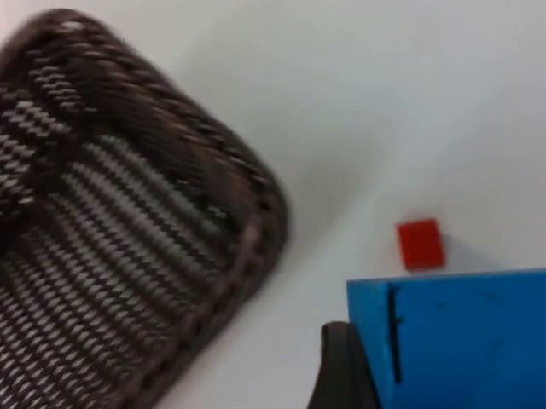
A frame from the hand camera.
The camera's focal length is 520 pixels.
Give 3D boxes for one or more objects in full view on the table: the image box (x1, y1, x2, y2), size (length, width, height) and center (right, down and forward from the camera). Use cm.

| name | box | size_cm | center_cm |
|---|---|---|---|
| red cube | [397, 219, 444, 271] | [3.6, 2.8, 2.2] | [10.9, 3.1, 38.6] |

